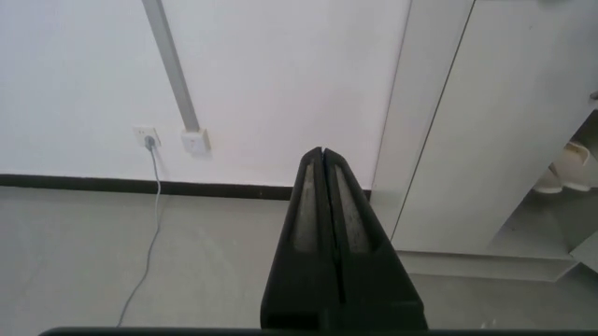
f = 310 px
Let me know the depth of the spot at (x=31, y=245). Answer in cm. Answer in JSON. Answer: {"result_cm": 91.3}
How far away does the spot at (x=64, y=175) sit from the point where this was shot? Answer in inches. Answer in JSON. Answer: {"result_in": 39.4}
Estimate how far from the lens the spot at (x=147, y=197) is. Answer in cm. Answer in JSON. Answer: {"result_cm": 101.8}
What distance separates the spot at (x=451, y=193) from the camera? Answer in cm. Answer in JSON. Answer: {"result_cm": 59.2}
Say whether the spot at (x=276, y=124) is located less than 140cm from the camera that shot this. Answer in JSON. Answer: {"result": true}
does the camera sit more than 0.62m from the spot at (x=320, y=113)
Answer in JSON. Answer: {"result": true}
